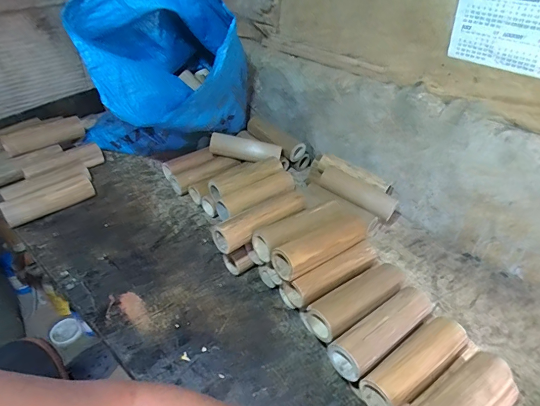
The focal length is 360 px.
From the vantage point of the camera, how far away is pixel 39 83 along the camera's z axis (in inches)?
39.43

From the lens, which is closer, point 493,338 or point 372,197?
point 493,338

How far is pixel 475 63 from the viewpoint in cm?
70.9

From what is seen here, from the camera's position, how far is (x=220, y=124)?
3.019 feet

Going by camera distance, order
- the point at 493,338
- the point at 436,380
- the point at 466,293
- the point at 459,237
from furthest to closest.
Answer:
1. the point at 459,237
2. the point at 466,293
3. the point at 493,338
4. the point at 436,380

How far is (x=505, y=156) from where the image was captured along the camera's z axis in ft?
2.356

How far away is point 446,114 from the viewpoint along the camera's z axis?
783 millimetres

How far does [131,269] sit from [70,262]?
4.94 inches

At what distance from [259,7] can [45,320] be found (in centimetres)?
129.9

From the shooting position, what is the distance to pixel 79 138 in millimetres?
945

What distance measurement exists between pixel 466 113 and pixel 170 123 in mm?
623

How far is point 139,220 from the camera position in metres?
0.819

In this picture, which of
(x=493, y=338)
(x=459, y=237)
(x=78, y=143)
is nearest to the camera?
(x=493, y=338)

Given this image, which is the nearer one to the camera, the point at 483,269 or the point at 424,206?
the point at 483,269

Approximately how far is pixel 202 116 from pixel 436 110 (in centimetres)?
51.9

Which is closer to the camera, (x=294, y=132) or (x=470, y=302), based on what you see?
(x=470, y=302)

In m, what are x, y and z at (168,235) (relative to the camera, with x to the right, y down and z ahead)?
(-0.220, 0.070, 0.784)

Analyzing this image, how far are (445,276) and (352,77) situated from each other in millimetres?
512

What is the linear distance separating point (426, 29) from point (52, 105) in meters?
0.985

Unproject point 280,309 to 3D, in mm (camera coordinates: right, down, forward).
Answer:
(18, 192, 653)

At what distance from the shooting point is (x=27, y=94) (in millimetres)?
987

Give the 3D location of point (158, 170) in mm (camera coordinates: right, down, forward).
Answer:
(-291, -85, 948)

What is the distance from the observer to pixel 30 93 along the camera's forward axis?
0.999 metres
